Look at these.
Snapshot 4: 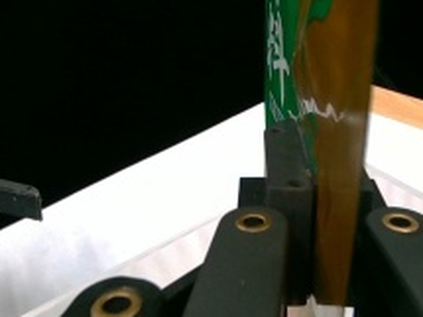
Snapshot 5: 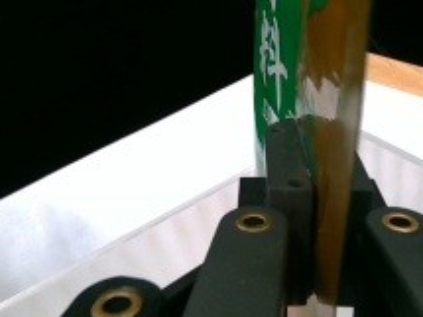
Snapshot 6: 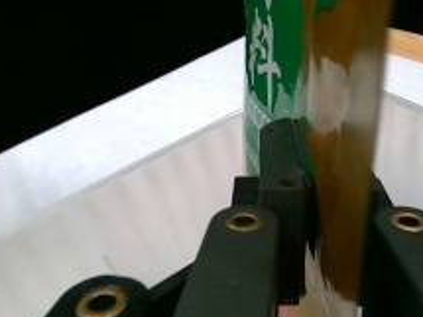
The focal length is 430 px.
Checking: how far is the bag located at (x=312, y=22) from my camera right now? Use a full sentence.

From the viewpoint of this photo, the bag located at (x=312, y=22) is 3.0 inches away.

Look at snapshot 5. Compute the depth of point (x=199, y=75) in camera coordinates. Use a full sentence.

Point (x=199, y=75) lies at roughly 46.6 inches from the camera.

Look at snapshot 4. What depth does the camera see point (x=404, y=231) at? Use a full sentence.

In camera coordinates, point (x=404, y=231) has a depth of 2.7 inches.

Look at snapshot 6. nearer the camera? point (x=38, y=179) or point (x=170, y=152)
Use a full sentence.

The nearer to the camera, of point (x=38, y=179) and point (x=170, y=152), is point (x=170, y=152).

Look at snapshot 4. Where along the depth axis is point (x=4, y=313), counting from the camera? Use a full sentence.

Point (x=4, y=313) appears at a camera distance of 14.4 inches.

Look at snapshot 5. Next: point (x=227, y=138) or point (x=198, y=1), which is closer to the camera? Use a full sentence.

Checking point (x=227, y=138) against point (x=198, y=1), the one with less depth is point (x=227, y=138).

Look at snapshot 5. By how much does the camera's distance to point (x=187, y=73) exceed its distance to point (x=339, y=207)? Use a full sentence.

The additional distance from the camera to point (x=187, y=73), beyond point (x=339, y=207), is 43.2 inches.

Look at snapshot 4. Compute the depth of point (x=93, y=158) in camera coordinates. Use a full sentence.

Looking through the camera, point (x=93, y=158) is about 44.3 inches away.

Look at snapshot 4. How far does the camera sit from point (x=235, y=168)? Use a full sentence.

In camera coordinates, point (x=235, y=168) has a depth of 18.4 inches.

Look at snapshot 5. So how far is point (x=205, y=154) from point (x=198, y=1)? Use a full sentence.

Taking depth into account, point (x=205, y=154) and point (x=198, y=1) are 31.2 inches apart.

